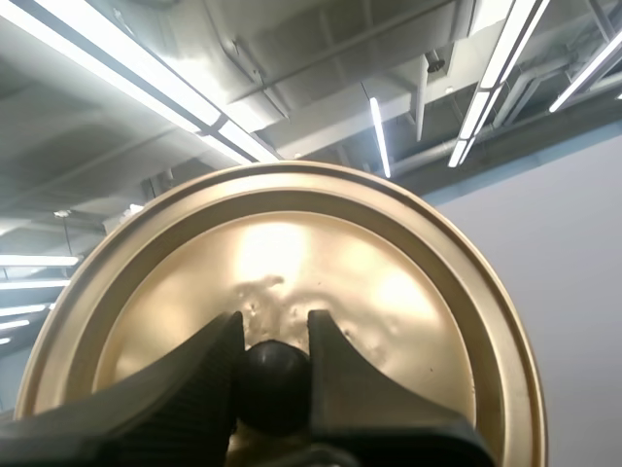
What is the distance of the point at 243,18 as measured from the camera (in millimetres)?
1752

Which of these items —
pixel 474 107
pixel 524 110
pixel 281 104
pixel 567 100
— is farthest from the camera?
pixel 524 110

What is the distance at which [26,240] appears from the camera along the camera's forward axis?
146.86 inches

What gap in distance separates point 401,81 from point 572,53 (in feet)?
6.933

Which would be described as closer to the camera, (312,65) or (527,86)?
(312,65)

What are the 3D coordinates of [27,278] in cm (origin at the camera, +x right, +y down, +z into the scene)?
(-265.4, 42.4, 341.8)

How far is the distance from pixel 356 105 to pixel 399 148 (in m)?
1.455

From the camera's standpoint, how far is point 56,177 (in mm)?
2414

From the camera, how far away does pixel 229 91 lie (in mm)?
2155

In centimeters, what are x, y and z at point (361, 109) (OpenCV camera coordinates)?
(37.5, -107.0, 328.9)

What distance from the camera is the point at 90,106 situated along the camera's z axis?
191.4cm

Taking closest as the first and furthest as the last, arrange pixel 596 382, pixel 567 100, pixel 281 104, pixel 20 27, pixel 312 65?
pixel 596 382 < pixel 20 27 < pixel 312 65 < pixel 281 104 < pixel 567 100

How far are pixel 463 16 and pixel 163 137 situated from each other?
6.145 ft

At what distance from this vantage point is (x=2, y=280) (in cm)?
325.3

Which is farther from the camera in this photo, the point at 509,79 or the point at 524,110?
the point at 524,110

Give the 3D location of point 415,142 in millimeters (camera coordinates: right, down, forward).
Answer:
(1153, -1063, 4466)

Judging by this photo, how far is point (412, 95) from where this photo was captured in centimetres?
340.8

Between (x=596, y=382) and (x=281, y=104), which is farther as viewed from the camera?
(x=281, y=104)

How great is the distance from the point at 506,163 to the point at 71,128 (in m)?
4.869

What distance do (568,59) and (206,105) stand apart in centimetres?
378.8

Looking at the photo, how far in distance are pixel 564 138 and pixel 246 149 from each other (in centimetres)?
439.3

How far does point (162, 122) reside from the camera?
7.177 feet

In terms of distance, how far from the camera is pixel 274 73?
6.931 ft
